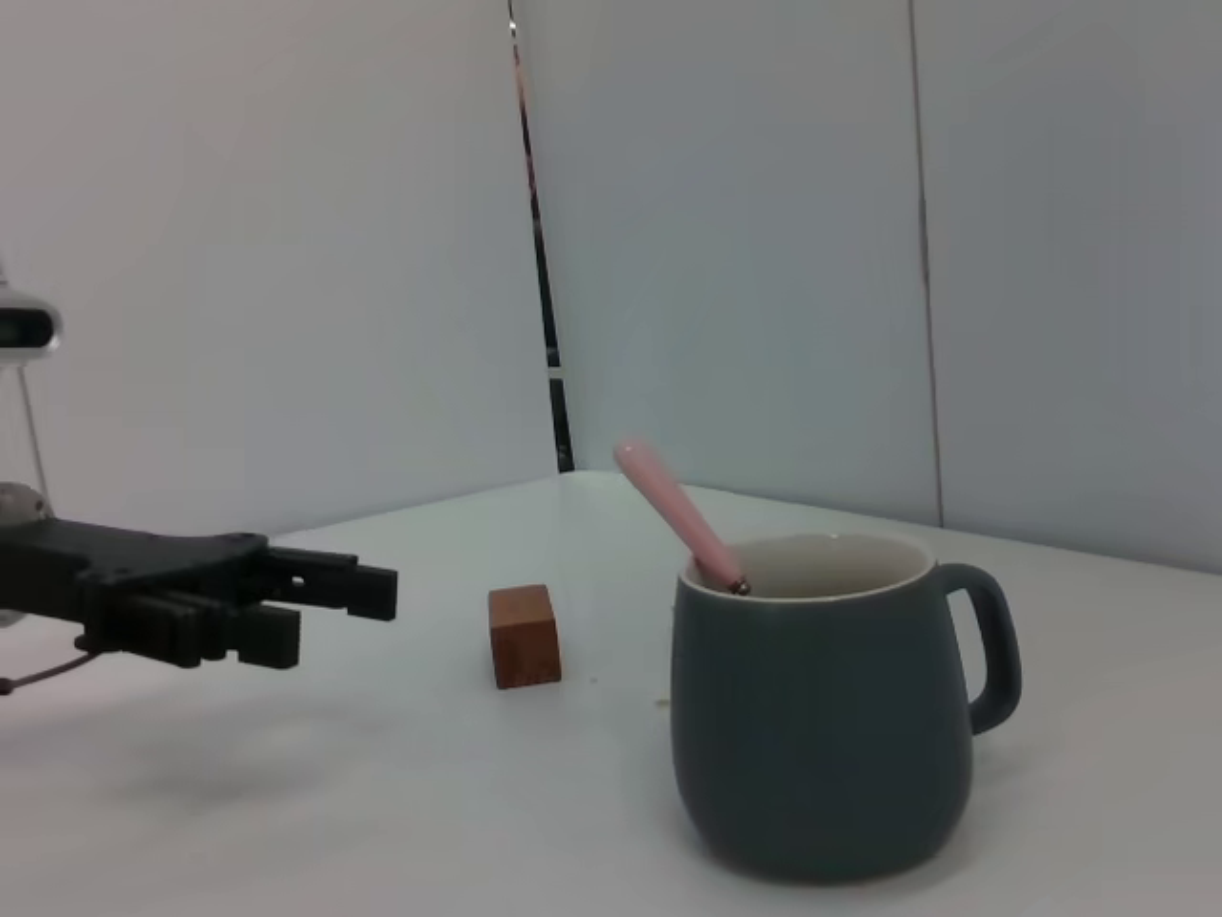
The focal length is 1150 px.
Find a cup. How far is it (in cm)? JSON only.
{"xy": [821, 707], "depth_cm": 34.3}
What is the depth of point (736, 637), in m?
0.354
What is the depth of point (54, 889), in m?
0.382
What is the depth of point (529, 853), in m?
0.374
